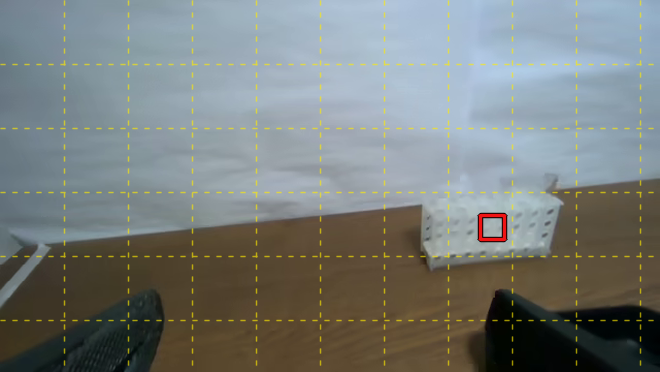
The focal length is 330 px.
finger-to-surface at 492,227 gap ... 441 mm.
